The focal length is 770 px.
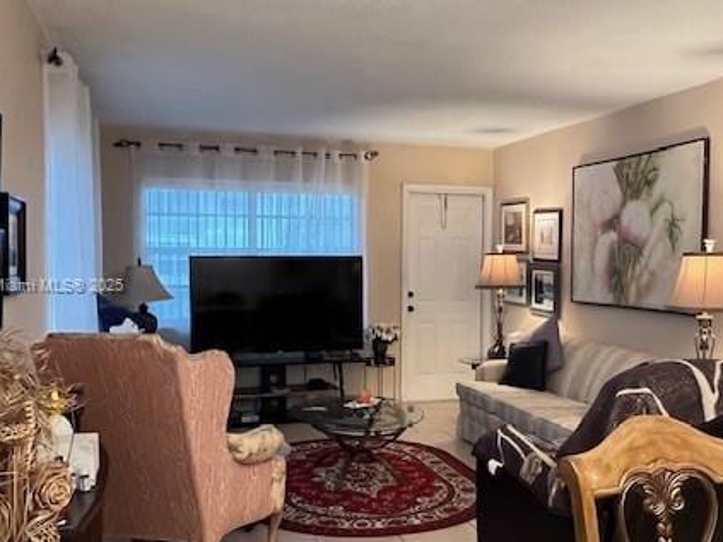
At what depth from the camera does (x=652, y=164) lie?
4.93 meters

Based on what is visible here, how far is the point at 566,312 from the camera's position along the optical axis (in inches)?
240

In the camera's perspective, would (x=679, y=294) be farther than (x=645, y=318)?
No

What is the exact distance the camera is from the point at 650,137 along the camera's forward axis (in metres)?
5.03

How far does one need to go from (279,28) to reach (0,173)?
1.46 m

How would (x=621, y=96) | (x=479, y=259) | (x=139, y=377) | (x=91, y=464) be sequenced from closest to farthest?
(x=91, y=464) < (x=139, y=377) < (x=621, y=96) < (x=479, y=259)

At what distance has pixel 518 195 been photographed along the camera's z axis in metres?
7.00

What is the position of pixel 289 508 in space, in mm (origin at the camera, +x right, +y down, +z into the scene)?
(-394, 1322, 4315)

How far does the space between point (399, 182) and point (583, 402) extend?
303 centimetres

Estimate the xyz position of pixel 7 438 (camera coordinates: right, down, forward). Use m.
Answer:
(-0.68, 0.33, 1.56)

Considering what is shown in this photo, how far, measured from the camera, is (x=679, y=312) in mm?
4637

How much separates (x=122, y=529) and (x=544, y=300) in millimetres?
4182

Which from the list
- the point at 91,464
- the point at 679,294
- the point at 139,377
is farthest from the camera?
the point at 679,294

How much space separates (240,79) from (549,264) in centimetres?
301

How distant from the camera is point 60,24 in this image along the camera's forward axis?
3.74 metres

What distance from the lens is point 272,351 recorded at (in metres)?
6.51

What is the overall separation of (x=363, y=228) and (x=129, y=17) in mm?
3719

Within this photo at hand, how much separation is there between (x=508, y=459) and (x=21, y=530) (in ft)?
6.68

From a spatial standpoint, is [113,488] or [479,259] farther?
[479,259]

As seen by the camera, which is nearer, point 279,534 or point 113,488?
point 113,488

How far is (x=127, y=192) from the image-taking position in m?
6.64

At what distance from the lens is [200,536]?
3.13 metres

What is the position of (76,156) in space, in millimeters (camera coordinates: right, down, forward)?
(-1384, -557, 3929)
